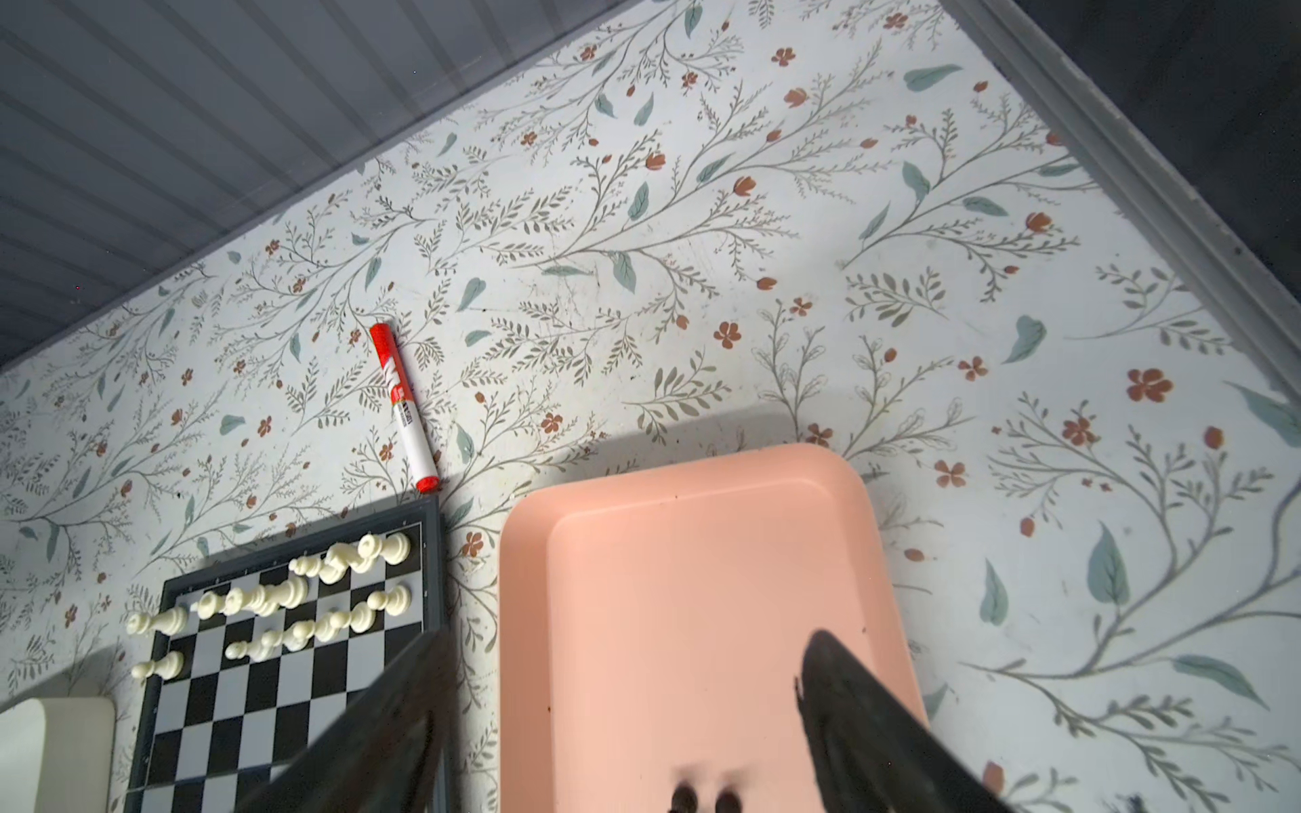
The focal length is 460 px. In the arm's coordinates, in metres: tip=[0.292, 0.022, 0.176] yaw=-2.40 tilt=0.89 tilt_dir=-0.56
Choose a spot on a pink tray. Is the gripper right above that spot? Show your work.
Pink tray: at (675, 574)
Spot straight below the gripper: (721, 616)
Offset right in the image ≈ -0.023 m
Offset up in the image ≈ 0.020 m
Image right, in the arm's axes = (cos(yaw), sin(yaw)) = (cos(-2.40), sin(-2.40)) = (-0.737, -0.675)
Image up, in the arm's axes = (-sin(yaw), cos(yaw)) = (0.675, -0.737)
Move = offset right × image right + offset up × image up = -0.023 × (-0.737, -0.675) + 0.020 × (0.675, -0.737) = (0.030, 0.001) m
New position = tip + move = (0.292, 0.022) + (0.030, 0.001) = (0.322, 0.023) m
Length of the move = √(0.030² + 0.001²) = 0.030 m
Lined up (within 0.02 m)? 0.030 ≥ 0.02, so no
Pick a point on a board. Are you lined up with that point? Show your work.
Board: at (232, 718)
Spot straight below the gripper: (721, 616)
Offset right in the image ≈ -0.313 m
Offset up in the image ≈ -0.058 m
Image right, in the arm's axes = (cos(yaw), sin(yaw)) = (cos(-2.40), sin(-2.40)) = (-0.737, -0.675)
Image up, in the arm's axes = (-sin(yaw), cos(yaw)) = (0.675, -0.737)
Move = offset right × image right + offset up × image up = -0.313 × (-0.737, -0.675) + (-0.058) × (0.675, -0.737) = (0.192, 0.254) m
New position = tip + move = (0.292, 0.022) + (0.192, 0.254) = (0.484, 0.276) m
Length of the move = √(0.192² + 0.254²) = 0.318 m
Lined up (within 0.02 m)? 0.318 ≥ 0.02, so no
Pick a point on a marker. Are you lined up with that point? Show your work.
Marker: at (395, 374)
Spot straight below the gripper: (721, 616)
Offset right in the image ≈ -0.231 m
Offset up in the image ≈ 0.158 m
Image right, in the arm's axes = (cos(yaw), sin(yaw)) = (cos(-2.40), sin(-2.40)) = (-0.737, -0.675)
Image up, in the arm's axes = (-sin(yaw), cos(yaw)) = (0.675, -0.737)
Move = offset right × image right + offset up × image up = -0.231 × (-0.737, -0.675) + 0.158 × (0.675, -0.737) = (0.277, 0.039) m
New position = tip + move = (0.292, 0.022) + (0.277, 0.039) = (0.569, 0.061) m
Length of the move = √(0.277² + 0.039²) = 0.280 m
Lined up (within 0.02 m)? 0.280 ≥ 0.02, so no
